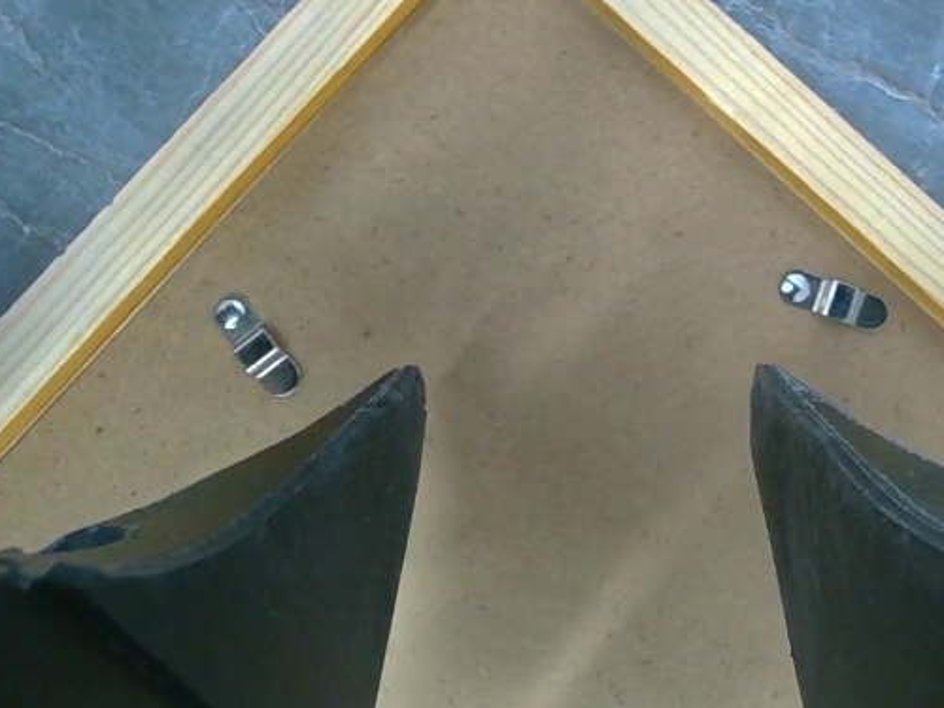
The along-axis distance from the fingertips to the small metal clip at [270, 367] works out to 0.8 centimetres.
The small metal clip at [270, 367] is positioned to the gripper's left.
